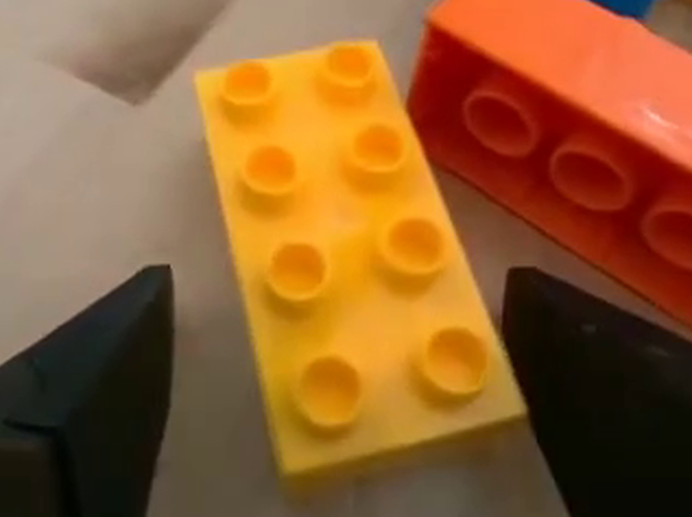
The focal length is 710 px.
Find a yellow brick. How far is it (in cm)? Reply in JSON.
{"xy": [356, 258], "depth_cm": 10.0}
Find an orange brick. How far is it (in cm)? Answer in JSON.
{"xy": [658, 173], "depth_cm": 9.7}
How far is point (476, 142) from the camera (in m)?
0.120
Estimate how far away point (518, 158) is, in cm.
11.2
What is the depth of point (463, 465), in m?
0.104
